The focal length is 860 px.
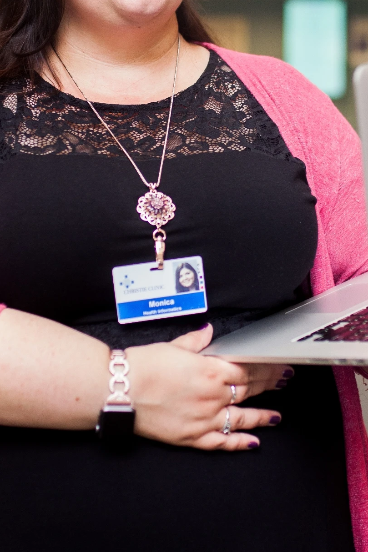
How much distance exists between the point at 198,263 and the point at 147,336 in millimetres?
105

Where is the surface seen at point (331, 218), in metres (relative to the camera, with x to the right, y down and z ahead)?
(0.20, -0.08, 1.16)

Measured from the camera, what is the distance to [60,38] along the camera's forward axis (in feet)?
3.75

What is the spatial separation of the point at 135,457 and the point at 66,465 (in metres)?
0.08

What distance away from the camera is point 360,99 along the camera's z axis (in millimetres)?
725

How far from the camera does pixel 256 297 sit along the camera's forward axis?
1053 mm

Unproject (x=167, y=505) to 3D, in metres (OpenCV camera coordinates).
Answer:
(-0.02, 0.25, 0.99)

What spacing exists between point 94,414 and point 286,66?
23.2 inches

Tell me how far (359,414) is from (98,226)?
41 centimetres

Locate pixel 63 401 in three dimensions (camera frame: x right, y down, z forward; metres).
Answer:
(-0.12, 0.13, 0.90)

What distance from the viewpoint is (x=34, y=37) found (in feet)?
3.66

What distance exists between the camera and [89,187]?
39.7 inches

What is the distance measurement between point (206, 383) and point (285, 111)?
16.6 inches

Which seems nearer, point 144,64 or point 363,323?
point 363,323

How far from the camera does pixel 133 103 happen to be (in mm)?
1107

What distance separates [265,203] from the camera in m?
1.04

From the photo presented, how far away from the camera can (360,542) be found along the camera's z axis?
1.09 metres

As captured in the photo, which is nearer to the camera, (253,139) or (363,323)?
(363,323)

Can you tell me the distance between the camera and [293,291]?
3.55ft

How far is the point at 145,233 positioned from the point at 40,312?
0.50 ft
